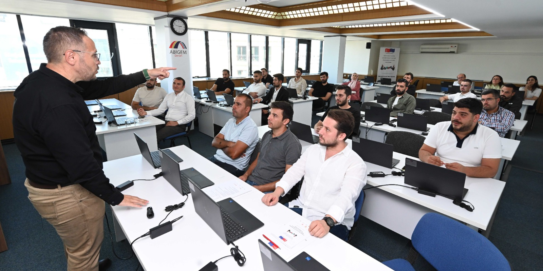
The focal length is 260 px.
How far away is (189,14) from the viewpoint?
536cm

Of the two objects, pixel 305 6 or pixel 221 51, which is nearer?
pixel 305 6

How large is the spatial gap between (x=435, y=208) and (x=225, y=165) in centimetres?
207

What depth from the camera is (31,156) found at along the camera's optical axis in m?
1.47

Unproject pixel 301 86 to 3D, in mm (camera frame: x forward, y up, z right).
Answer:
(7836, 1439, 901)

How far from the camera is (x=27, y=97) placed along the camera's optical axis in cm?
136

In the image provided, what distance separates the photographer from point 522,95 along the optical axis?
652cm

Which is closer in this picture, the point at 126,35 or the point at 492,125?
the point at 492,125

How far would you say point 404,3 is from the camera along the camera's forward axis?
5.10 m

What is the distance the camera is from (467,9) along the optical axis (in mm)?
3961

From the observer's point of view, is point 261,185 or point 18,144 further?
point 261,185

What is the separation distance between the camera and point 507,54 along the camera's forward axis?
10164 mm

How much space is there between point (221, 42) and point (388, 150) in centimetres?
833

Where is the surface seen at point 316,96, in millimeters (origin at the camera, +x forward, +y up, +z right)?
(7695, 1146, 1319)

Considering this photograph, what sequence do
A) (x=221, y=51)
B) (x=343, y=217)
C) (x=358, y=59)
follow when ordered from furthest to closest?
(x=358, y=59)
(x=221, y=51)
(x=343, y=217)

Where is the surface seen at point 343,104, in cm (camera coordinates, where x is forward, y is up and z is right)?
(390, 46, 106)

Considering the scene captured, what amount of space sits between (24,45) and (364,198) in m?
7.86

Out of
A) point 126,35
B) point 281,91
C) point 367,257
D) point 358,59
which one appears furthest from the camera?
point 358,59

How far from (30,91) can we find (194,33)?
8107 millimetres

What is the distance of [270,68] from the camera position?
11.2 metres

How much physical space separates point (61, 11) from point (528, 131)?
11430 millimetres

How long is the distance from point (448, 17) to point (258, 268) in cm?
571

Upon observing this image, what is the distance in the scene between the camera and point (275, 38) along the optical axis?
10.9 meters
